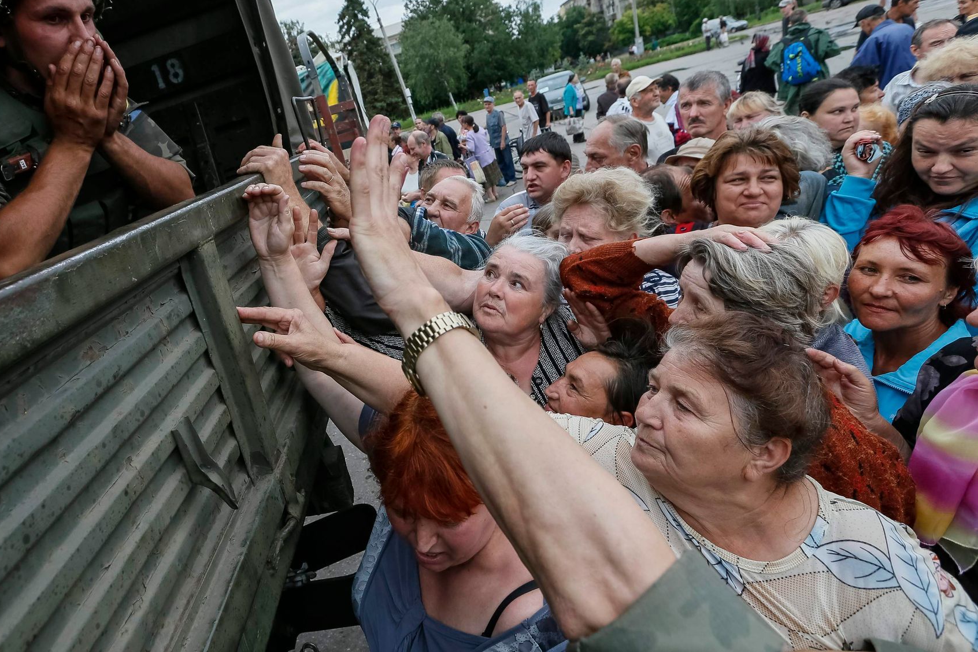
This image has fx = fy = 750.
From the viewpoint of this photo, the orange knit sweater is 108 cm away.
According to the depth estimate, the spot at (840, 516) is 97 cm from the camera.
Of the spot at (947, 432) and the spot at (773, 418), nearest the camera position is the spot at (773, 418).
